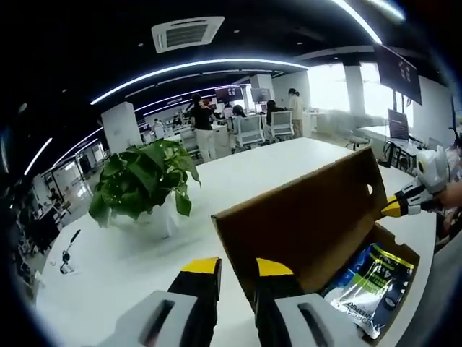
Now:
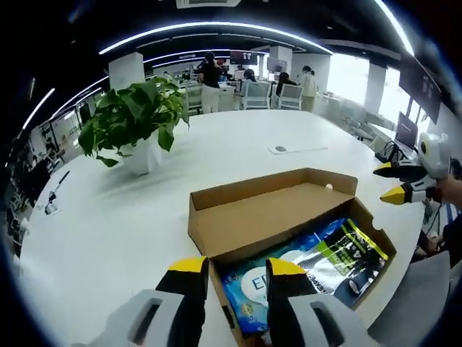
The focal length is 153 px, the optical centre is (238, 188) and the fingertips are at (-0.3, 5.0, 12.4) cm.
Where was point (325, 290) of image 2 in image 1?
[367, 313]
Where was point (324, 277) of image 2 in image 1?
[363, 303]
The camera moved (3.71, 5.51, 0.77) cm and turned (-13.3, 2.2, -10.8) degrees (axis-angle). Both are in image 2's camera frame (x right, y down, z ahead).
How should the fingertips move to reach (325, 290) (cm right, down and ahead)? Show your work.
In image 1: (367, 313)
Lens distortion: too large to triangulate
Depth by eye ≈ 14.5 cm
Right of the camera ≈ 11.6 cm
Down from the camera ≈ 13.6 cm
From the fingertips = (right, down, depth) − fingertips = (11.6, 13.6, 14.5) − (-0.3, 5.0, 12.4) = (11.9, 8.6, 2.1) cm
If I closed now, would that point be between the fingertips? no
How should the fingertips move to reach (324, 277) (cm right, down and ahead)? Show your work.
In image 1: (363, 303)
Lens distortion: too large to triangulate
Depth by eye ≈ 16.3 cm
Right of the camera ≈ 12.1 cm
Down from the camera ≈ 12.4 cm
From the fingertips = (right, down, depth) − fingertips = (12.1, 12.4, 16.3) − (-0.3, 5.0, 12.4) = (12.4, 7.4, 3.9) cm
If I closed now, would that point be between the fingertips? no
